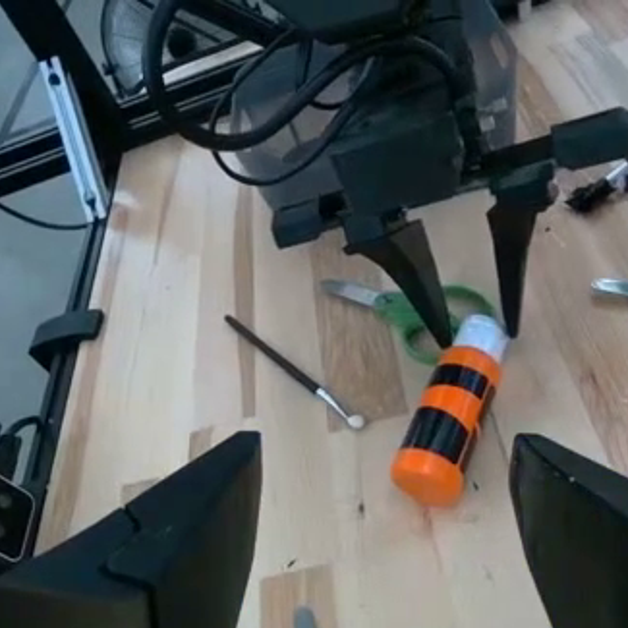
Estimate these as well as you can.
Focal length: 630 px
Query: If the orange paint bottle at (433, 455) were pushed directly toward the centre of the photo, which way would it move in the image, right or left?
Result: Left
Query: To slide the orange paint bottle at (433, 455) toward the centre of the photo, which side of it should I push, left or right?
Result: Right
